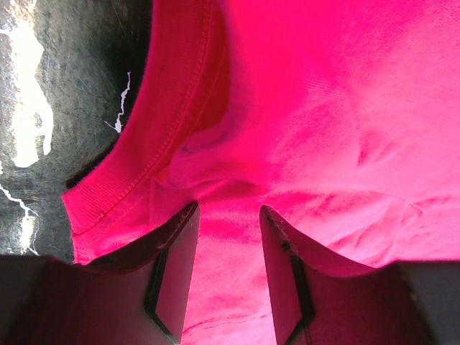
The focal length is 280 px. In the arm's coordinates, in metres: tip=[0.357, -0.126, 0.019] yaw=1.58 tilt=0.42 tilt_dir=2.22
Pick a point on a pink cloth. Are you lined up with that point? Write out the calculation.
Pink cloth: at (313, 111)
Where the gripper would land: (224, 204)
Error right in the picture ≈ 0.044 m
Error up in the picture ≈ 0.050 m
Picture right, in the arm's axes = (cos(yaw), sin(yaw)) = (cos(1.58), sin(1.58)) = (-0.009, 1.000)
Picture up, in the arm's axes = (-sin(yaw), cos(yaw)) = (-1.000, -0.009)
Move = error right × picture right + error up × picture up = 0.044 × (-0.009, 1.000) + 0.050 × (-1.000, -0.009) = (-0.050, 0.044) m
Goal = tip + move = (0.357, -0.126) + (-0.050, 0.044) = (0.307, -0.082) m
Distance to move = √((-0.050)² + 0.044²) = 0.067 m
Lined up (within 0.02 m)? 0.067 ≥ 0.02, so no
